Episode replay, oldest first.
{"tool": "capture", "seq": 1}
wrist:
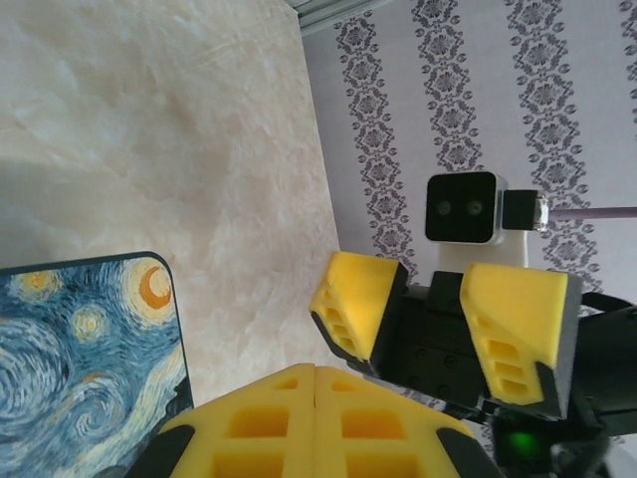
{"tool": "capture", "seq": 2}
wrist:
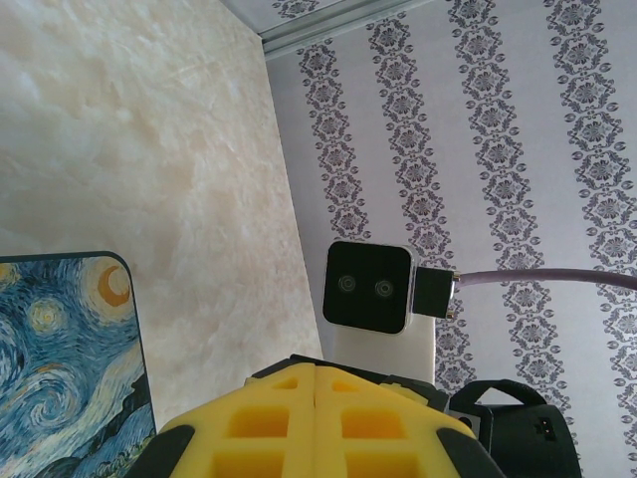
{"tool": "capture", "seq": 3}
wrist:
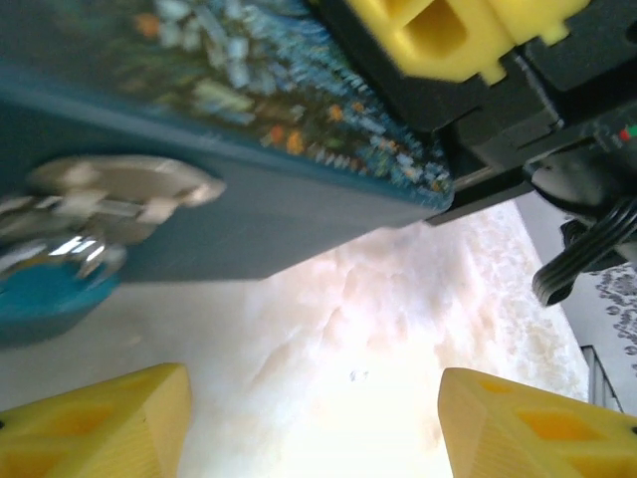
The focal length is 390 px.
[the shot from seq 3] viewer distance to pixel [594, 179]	9.9 cm
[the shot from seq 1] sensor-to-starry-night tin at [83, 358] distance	14.9 cm
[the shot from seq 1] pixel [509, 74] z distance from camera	59.7 cm
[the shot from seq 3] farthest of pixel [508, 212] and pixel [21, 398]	Pixel [508, 212]
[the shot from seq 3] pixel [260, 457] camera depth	12.1 cm
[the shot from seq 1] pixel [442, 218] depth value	23.3 cm
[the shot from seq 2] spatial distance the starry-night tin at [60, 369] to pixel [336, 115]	63.9 cm
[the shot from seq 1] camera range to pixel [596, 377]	22.1 cm
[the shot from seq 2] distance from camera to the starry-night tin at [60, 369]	15.9 cm
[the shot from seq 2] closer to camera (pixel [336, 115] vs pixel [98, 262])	Pixel [98, 262]
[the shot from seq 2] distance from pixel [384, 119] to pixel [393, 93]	4.8 cm
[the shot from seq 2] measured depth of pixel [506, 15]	61.5 cm
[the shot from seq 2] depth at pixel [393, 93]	68.0 cm
